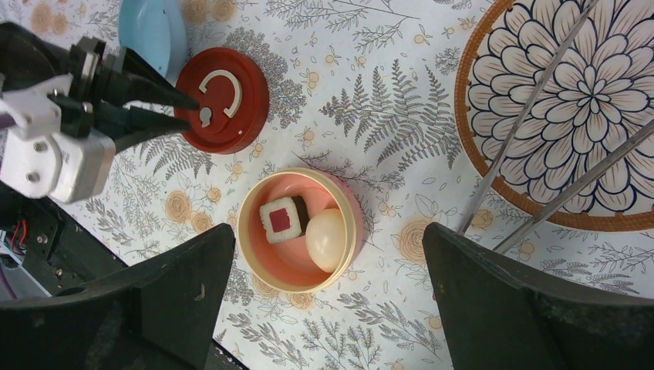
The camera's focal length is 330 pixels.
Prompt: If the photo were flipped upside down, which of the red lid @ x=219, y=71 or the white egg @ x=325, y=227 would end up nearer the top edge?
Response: the white egg

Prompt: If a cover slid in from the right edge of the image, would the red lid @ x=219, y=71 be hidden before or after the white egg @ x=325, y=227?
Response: after

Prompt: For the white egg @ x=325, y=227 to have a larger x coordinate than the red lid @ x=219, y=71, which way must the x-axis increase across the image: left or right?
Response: right

